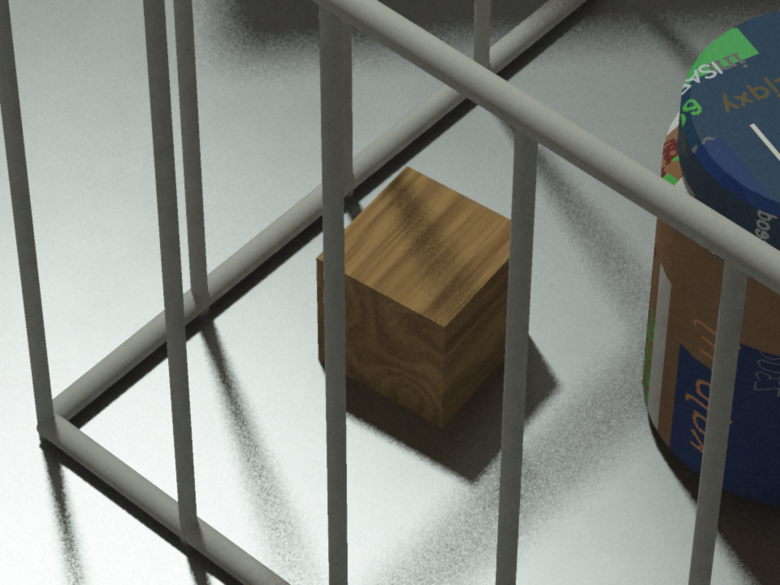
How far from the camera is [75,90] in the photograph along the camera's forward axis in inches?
35.67

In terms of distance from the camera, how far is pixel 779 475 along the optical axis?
0.80 metres

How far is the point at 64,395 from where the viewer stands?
828 millimetres

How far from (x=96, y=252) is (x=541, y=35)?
0.14 m

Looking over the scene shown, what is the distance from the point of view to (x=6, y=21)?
725 millimetres

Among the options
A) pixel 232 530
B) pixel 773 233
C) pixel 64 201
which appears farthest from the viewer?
pixel 64 201

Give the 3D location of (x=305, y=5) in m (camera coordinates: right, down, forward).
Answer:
(-0.023, -0.077, 0.927)

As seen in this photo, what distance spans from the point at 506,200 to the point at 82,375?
0.12 metres

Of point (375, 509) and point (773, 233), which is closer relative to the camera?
point (773, 233)

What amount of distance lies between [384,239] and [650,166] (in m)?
0.10

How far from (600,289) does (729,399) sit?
24.1 centimetres

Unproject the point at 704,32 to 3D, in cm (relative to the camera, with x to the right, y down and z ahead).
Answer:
(8.4, -6.9, 92.1)

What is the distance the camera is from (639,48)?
91.7 centimetres

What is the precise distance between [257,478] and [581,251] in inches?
4.24

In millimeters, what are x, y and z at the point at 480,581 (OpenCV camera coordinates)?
(21, 67, 801)

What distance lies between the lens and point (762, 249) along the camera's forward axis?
58.8 centimetres

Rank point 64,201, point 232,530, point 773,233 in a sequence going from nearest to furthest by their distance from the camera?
point 773,233
point 232,530
point 64,201

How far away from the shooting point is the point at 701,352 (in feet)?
2.57

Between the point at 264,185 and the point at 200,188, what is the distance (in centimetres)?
6.3

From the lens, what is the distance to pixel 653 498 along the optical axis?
2.681ft

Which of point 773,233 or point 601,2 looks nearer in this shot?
point 773,233

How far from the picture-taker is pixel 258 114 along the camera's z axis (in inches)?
35.44
